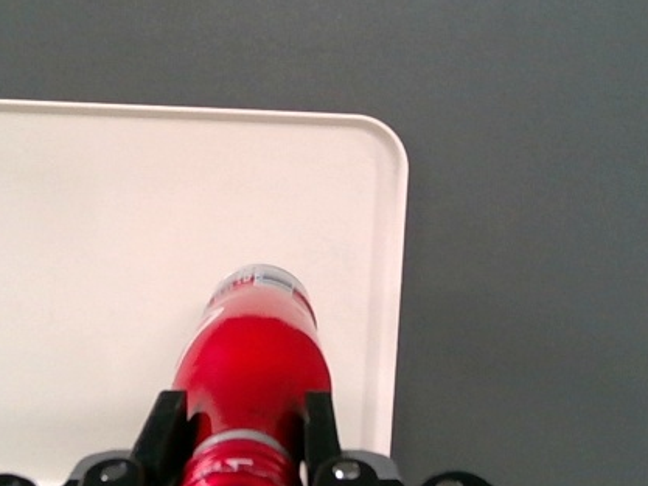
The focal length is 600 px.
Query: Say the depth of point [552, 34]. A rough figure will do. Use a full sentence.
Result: Looking through the camera, point [552, 34] is about 15 inches away.
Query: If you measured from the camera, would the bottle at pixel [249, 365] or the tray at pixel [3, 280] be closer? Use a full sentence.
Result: Comparing the bottle at pixel [249, 365] and the tray at pixel [3, 280], the smaller distance from the camera belongs to the bottle.
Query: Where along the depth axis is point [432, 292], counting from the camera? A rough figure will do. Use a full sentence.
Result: From the look of it, point [432, 292] is 16 inches from the camera.
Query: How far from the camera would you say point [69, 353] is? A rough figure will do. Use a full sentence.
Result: Seen from the camera, point [69, 353] lies at a depth of 15 inches.
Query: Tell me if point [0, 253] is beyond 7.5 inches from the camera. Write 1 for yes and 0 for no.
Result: 1
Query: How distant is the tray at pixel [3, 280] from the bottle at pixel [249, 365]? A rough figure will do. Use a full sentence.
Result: distance from the bottle at pixel [249, 365] to the tray at pixel [3, 280] is roughly 11 inches
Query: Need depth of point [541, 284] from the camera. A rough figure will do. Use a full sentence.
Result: In camera coordinates, point [541, 284] has a depth of 16 inches.
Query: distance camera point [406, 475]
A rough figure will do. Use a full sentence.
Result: Point [406, 475] is at a depth of 16 inches.
